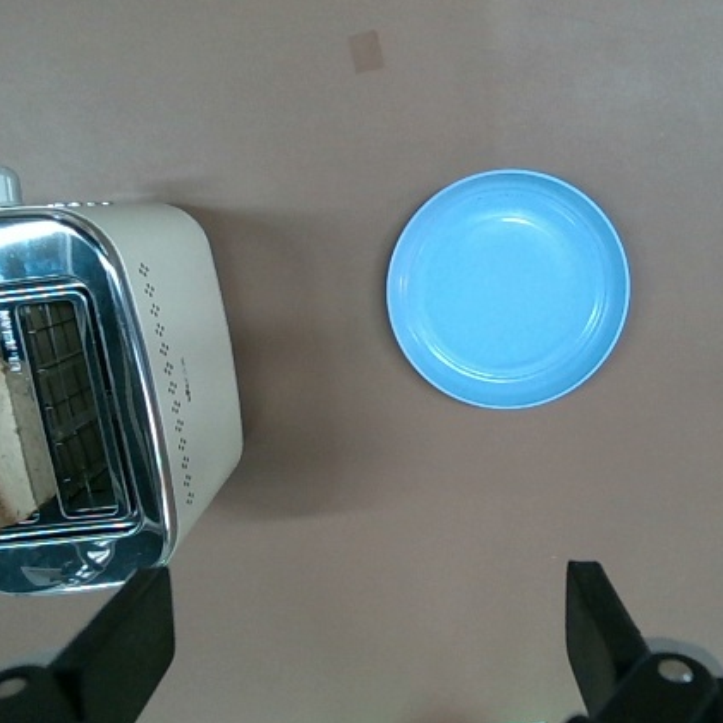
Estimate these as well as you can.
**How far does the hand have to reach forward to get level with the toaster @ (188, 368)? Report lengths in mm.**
305 millimetres.

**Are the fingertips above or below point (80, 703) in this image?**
Above.

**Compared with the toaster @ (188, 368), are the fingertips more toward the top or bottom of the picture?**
Bottom.

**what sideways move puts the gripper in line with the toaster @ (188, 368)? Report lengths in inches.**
Left: 5.9 inches.

